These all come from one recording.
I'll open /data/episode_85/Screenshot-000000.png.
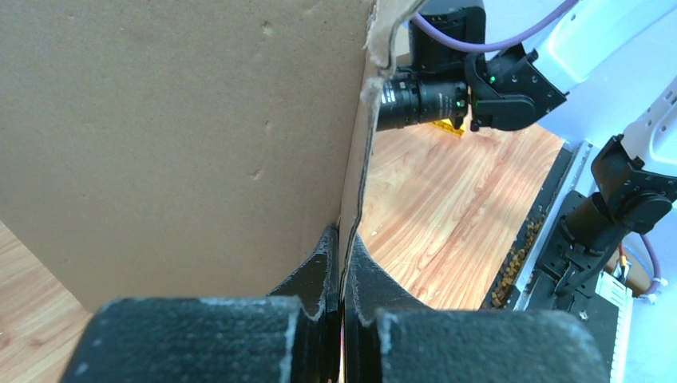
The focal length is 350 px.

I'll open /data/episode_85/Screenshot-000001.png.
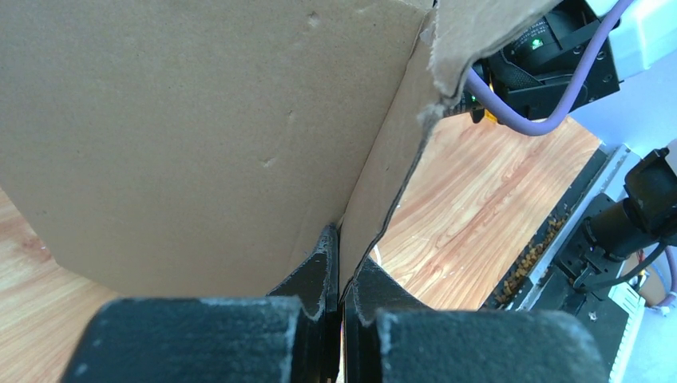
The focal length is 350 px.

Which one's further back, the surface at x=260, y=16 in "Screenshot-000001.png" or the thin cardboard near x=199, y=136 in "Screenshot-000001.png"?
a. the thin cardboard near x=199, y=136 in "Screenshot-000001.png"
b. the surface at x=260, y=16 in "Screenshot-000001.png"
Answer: a
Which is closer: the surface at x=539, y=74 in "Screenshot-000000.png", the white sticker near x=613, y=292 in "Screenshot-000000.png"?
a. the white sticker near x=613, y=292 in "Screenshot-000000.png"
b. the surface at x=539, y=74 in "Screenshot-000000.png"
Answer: b
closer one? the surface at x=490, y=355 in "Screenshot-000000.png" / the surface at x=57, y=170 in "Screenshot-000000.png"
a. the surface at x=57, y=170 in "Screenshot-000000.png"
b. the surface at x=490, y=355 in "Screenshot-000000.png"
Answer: b
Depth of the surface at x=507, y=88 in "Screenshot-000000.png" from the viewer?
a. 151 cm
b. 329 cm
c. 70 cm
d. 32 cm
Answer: d
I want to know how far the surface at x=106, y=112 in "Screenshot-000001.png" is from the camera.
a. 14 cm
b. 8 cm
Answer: a
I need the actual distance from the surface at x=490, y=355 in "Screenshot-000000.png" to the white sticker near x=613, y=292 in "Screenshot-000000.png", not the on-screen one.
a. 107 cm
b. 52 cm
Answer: b
